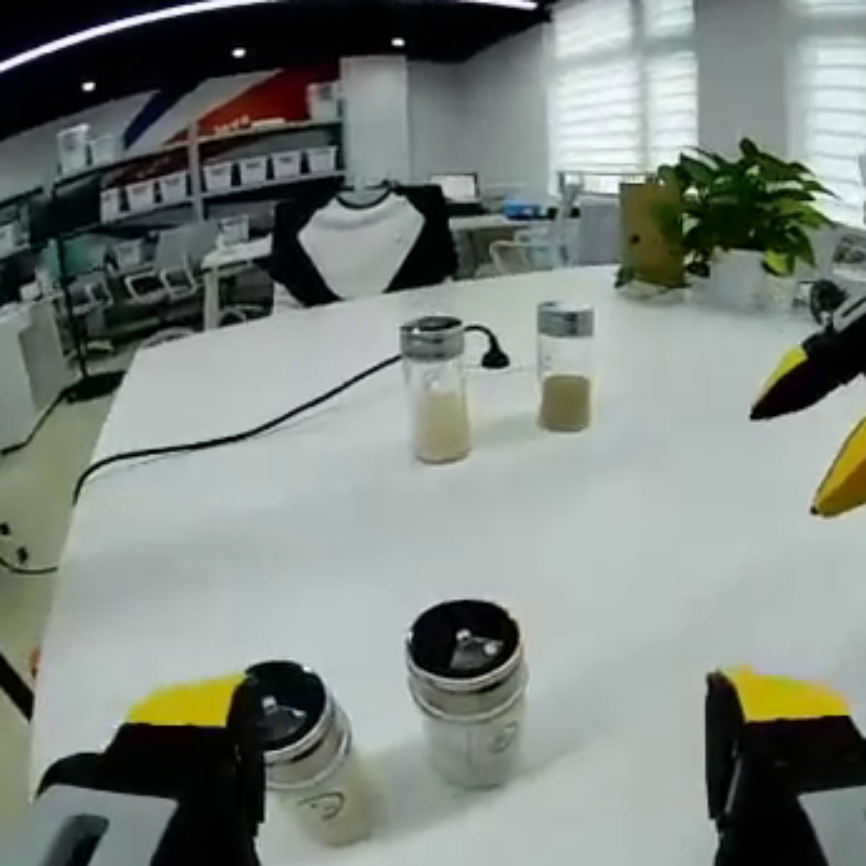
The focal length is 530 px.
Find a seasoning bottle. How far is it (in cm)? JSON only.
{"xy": [563, 322], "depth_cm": 48.2}
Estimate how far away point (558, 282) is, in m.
1.24
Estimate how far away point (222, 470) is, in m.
0.49
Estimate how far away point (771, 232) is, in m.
0.92
